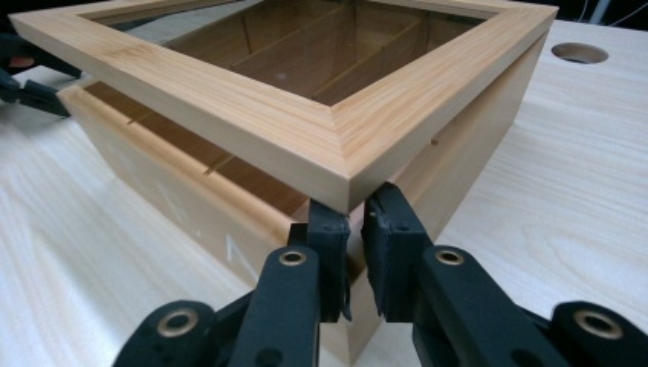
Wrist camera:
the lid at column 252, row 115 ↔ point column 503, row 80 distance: 0.156 meters
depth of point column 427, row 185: 0.128 meters
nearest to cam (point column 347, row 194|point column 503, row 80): point column 347, row 194
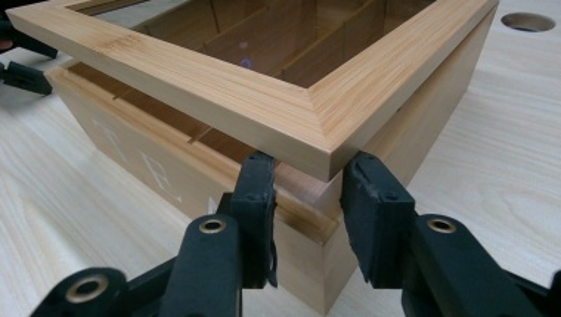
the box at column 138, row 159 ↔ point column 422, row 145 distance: 0.180 meters
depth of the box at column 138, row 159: 0.204 meters
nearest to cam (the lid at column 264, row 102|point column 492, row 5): the lid at column 264, row 102
